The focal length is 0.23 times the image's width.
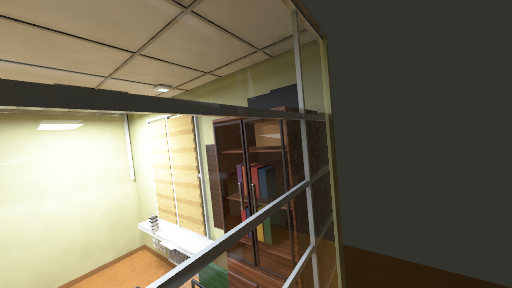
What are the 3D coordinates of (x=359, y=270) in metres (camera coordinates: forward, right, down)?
(2.843, 1.630, 1.992)

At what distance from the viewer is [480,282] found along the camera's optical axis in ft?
8.02

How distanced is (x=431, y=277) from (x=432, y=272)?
0.417 feet

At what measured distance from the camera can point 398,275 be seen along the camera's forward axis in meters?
2.68

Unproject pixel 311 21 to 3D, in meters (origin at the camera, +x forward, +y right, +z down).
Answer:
(1.229, 0.378, -0.834)

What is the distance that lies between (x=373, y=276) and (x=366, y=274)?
90 millimetres

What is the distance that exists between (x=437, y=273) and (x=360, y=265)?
1.01 m

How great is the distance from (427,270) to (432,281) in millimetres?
224

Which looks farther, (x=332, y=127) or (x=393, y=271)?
(x=393, y=271)

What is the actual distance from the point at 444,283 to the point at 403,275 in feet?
1.48

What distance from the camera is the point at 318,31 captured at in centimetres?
135.8

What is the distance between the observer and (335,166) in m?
1.48

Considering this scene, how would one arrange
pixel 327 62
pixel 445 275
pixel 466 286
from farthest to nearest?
pixel 445 275 > pixel 466 286 > pixel 327 62

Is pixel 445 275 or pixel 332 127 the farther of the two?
pixel 445 275

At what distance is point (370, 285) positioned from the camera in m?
2.56

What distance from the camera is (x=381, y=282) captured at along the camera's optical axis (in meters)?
2.59

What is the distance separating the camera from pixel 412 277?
8.608 ft

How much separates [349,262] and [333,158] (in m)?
2.60

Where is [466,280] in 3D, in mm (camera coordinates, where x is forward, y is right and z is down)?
(2494, 2906, 1885)

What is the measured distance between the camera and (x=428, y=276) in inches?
102.95

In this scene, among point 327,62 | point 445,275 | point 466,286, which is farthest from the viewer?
point 445,275

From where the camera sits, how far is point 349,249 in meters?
3.35
